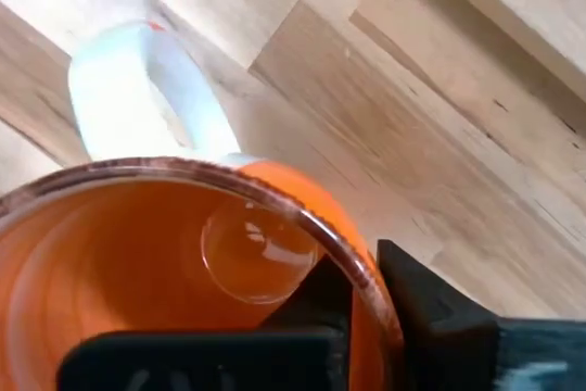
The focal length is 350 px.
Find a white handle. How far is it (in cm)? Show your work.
Location: (134, 58)
Edge pixels: (80, 130), (204, 78)
Apparent span = √((204 - 80)² + (130 - 78)²) = 134 px
Physical span ≈ 6.1 cm
Distance = focal length × physical span / apparent span = 350 × 6.1 / 134 = 15.9 cm
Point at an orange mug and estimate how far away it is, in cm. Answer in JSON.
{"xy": [100, 277], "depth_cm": 10.4}
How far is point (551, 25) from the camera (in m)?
0.107
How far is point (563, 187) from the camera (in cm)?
15.7
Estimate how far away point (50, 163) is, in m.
0.162
